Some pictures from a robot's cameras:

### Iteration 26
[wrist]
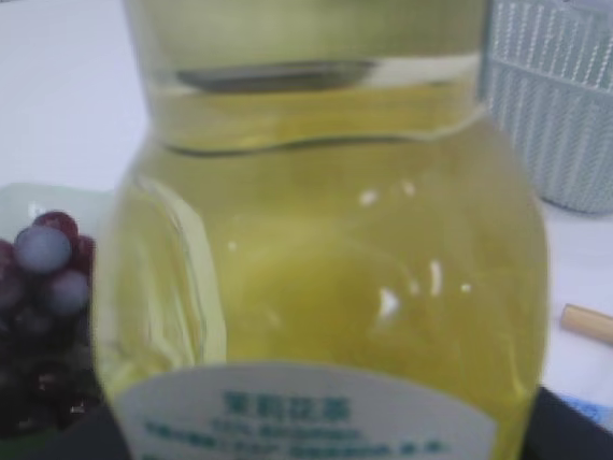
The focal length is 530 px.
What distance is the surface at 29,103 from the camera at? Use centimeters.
48.6 centimetres
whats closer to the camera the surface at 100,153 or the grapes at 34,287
The grapes at 34,287
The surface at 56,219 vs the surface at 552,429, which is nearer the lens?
The surface at 552,429
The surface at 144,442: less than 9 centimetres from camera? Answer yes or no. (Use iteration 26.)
Yes
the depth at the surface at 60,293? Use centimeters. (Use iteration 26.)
19.9 centimetres

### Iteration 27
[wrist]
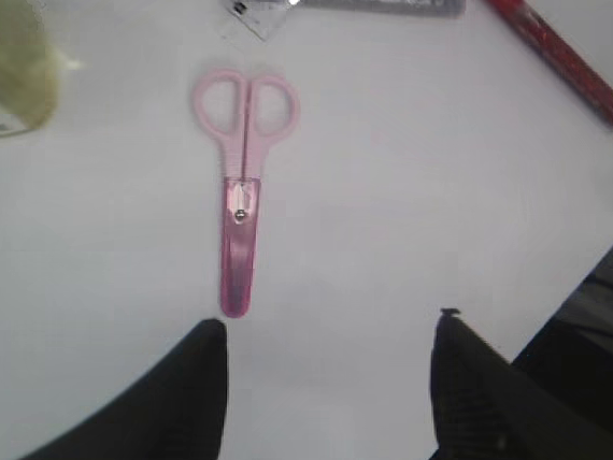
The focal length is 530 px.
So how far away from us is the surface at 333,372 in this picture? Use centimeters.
27.3 centimetres

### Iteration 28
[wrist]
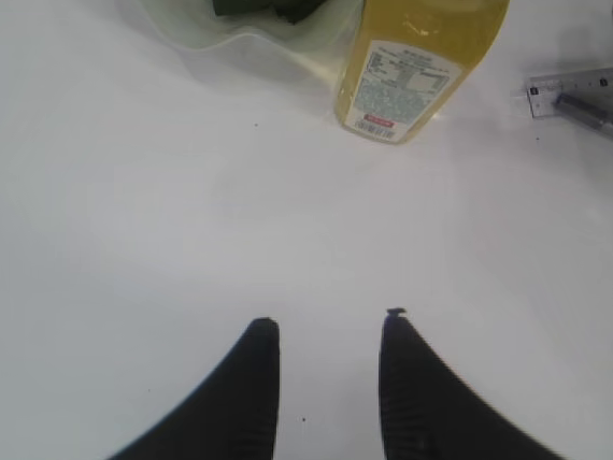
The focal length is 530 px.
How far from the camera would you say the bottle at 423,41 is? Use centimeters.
22.0 centimetres
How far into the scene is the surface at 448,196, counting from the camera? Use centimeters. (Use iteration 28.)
34.6 centimetres
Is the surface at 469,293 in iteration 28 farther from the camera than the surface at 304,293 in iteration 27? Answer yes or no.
Yes

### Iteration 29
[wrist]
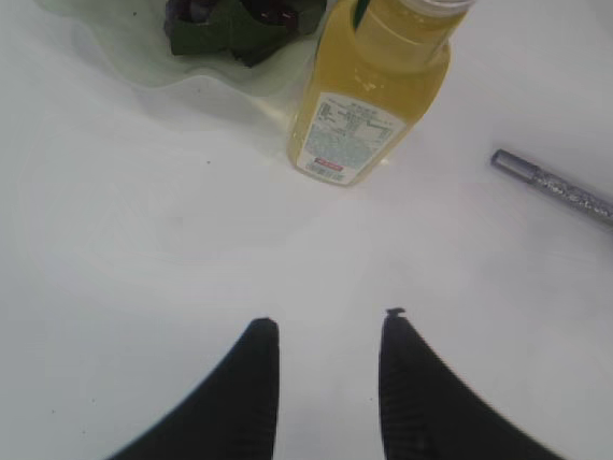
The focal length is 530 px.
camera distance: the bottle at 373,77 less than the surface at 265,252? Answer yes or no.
Yes
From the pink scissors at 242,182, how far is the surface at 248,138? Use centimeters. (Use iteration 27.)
2.2 centimetres
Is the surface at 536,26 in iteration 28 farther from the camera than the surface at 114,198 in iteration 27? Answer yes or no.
Yes
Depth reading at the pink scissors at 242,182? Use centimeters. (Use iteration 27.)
26.2 centimetres
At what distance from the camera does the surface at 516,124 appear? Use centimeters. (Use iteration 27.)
28.9 centimetres
